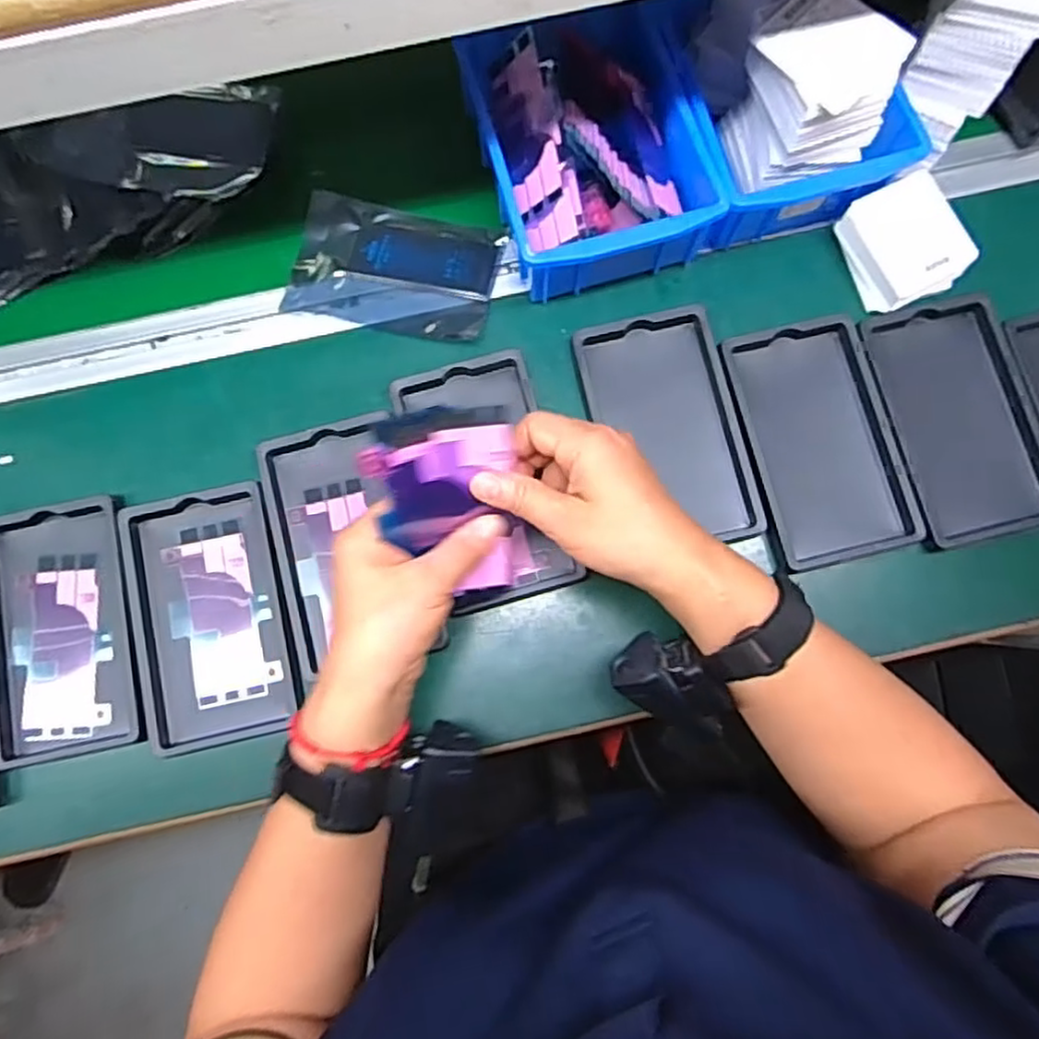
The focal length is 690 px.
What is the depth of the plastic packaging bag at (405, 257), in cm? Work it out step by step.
Endpoints: (298, 251), (491, 297)
Actual span ≈ 14.0 cm
Apparent span = √((491 - 298)² + (297 - 251)²) = 198 px
Distance from the camera = focal length × actual span / apparent span = 690 × 14.0 / 198 = 48.8 cm
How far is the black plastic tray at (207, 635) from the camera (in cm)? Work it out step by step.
Endpoints: (181, 495), (229, 742)
Actual span ≈ 16.2 cm
Apparent span = √((229 - 181)² + (742 - 495)²) = 252 px
Distance from the camera = focal length × actual span / apparent span = 690 × 16.2 / 252 = 44.4 cm
